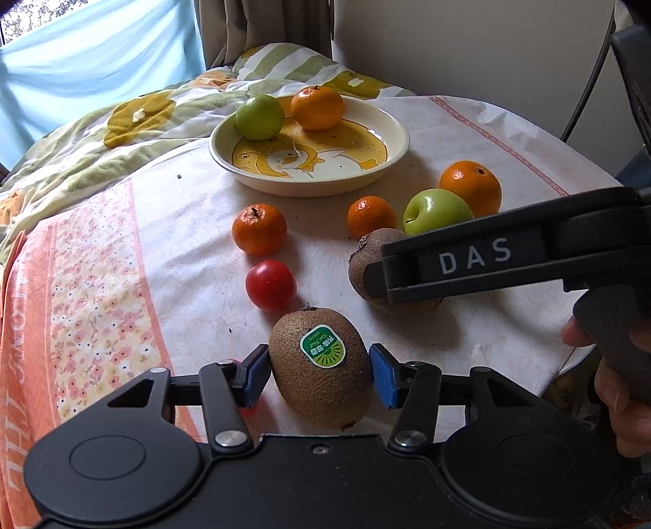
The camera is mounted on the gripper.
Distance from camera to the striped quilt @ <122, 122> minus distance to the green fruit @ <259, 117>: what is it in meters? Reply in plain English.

by 0.429 metres

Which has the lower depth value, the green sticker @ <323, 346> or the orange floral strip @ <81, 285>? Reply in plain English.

The green sticker, by the look of it.

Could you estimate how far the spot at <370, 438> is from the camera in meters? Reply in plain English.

The camera is 0.063 metres from the spot at <370, 438>.

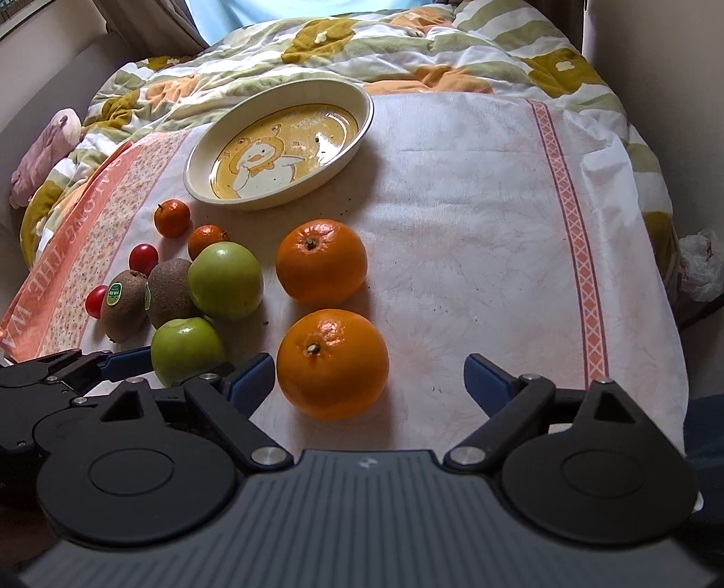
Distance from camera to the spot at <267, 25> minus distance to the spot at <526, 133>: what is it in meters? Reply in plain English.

by 0.703 metres

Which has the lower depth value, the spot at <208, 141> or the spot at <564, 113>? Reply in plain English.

The spot at <564, 113>, by the look of it.

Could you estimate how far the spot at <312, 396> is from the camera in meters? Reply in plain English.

The camera is 0.160 metres from the spot at <312, 396>.

